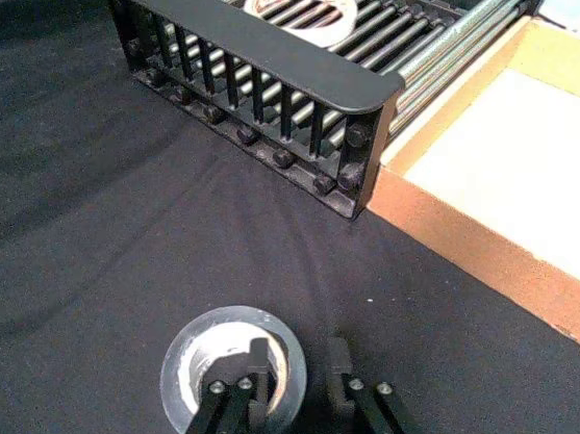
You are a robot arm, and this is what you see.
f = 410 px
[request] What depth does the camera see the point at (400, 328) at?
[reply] Roughly 201 mm from the viewpoint.
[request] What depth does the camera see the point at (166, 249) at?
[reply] Roughly 228 mm from the viewpoint.
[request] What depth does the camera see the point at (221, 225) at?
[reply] Roughly 238 mm from the viewpoint.
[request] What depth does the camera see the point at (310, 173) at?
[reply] Roughly 256 mm from the viewpoint.
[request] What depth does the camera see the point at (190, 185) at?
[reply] Roughly 257 mm from the viewpoint.
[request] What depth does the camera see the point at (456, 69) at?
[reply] Roughly 257 mm from the viewpoint.
